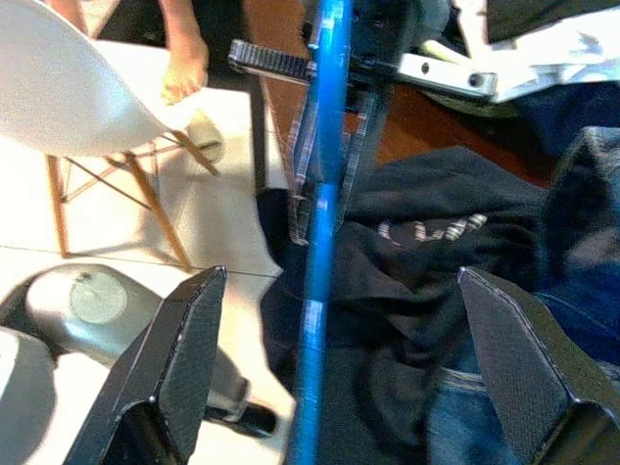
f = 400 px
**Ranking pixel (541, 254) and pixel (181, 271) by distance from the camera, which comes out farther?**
Farther: pixel (181, 271)

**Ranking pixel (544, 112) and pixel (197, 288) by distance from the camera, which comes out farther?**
Farther: pixel (544, 112)

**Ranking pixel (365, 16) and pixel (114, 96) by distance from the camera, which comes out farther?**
Farther: pixel (114, 96)

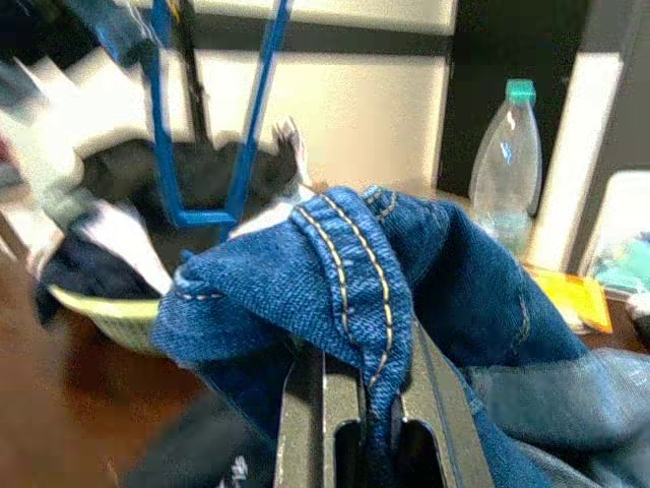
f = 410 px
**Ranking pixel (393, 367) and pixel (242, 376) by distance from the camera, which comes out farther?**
Farther: pixel (242, 376)

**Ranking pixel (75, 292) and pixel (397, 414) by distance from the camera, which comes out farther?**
Farther: pixel (75, 292)

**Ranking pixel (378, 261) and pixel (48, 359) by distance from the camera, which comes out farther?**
Farther: pixel (48, 359)

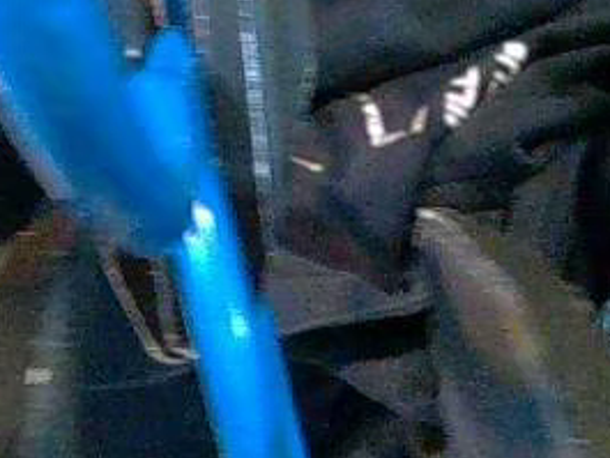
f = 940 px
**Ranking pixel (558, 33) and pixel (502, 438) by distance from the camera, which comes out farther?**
Farther: pixel (558, 33)

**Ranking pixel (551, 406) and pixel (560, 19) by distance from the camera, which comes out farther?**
Farther: pixel (560, 19)

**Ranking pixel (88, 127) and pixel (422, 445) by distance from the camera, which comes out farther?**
Farther: pixel (422, 445)

